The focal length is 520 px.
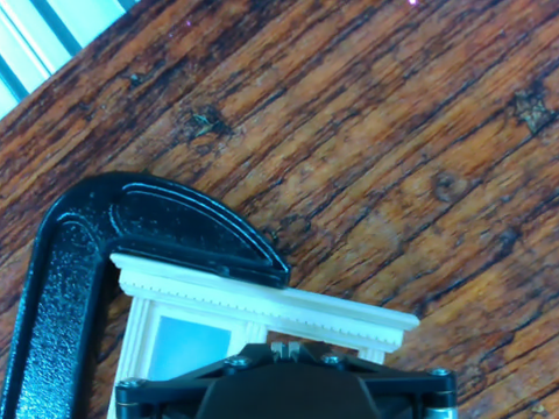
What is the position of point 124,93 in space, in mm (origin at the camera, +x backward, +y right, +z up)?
(-300, -88, 65)

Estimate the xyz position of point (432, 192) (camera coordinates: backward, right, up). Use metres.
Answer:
(-0.286, 0.084, 0.009)

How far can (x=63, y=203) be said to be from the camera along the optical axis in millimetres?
287

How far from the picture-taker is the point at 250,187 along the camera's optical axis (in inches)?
11.61

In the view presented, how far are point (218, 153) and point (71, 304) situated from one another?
0.12 metres

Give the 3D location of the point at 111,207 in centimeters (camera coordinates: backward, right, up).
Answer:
(-28.4, -9.0, 0.1)

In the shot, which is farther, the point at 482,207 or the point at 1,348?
the point at 1,348

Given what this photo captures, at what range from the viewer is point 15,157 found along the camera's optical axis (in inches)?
12.05

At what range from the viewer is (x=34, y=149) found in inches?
12.03

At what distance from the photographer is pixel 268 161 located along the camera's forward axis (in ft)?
0.97

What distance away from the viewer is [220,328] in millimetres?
286

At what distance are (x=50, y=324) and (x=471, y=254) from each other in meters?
0.23

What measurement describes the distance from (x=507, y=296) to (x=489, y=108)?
0.334ft

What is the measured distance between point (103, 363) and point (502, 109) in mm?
263

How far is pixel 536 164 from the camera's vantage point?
28.2 cm

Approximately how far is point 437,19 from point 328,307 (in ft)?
0.55

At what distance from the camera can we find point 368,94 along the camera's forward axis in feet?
0.95

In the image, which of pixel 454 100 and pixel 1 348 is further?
pixel 1 348

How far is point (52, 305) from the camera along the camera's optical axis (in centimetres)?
29.0

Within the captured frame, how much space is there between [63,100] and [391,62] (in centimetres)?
18.6
